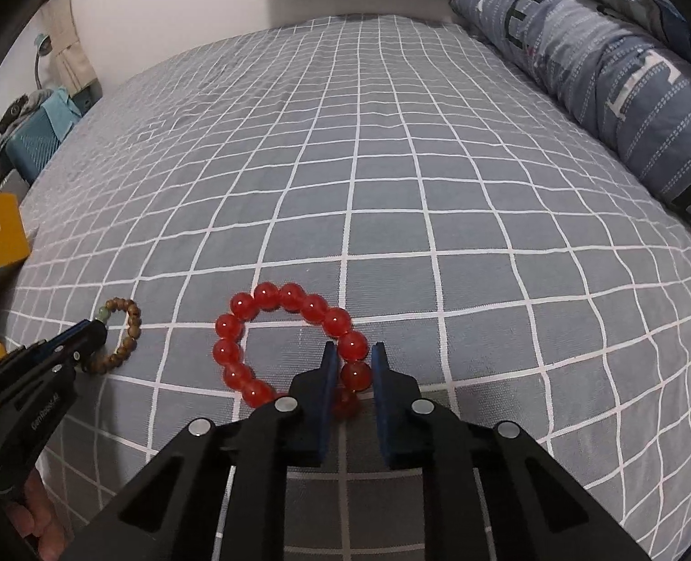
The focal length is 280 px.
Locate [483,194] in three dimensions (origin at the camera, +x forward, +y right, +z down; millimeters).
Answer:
(178, 99, -63)

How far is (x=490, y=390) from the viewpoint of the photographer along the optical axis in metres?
0.106

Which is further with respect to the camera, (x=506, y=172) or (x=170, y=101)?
(x=170, y=101)

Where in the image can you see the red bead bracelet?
(237, 331)

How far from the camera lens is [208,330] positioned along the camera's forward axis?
0.135 m

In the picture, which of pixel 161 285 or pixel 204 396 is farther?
pixel 161 285

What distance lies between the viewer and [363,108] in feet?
0.948

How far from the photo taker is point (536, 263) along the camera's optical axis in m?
0.138

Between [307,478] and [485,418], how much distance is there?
7.9cm

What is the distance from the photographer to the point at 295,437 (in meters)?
0.067

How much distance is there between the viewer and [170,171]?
0.246m

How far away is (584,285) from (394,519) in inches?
6.42

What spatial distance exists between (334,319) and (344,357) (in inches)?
0.73

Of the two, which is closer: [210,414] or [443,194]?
[210,414]

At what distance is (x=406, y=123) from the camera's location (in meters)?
0.256

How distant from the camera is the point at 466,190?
18.1cm

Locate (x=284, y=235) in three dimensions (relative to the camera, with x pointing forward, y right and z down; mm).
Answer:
(168, -38, -27)

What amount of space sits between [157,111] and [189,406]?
24.48 inches
